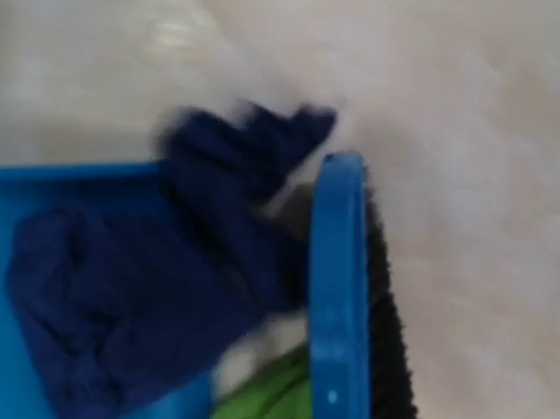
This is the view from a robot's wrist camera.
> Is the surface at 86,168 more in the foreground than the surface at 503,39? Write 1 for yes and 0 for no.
1
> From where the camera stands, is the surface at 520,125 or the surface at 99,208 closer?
Going with the surface at 99,208.
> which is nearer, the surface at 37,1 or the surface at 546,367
The nearer one is the surface at 37,1.
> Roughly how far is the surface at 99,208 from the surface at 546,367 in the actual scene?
Just about 146 mm.
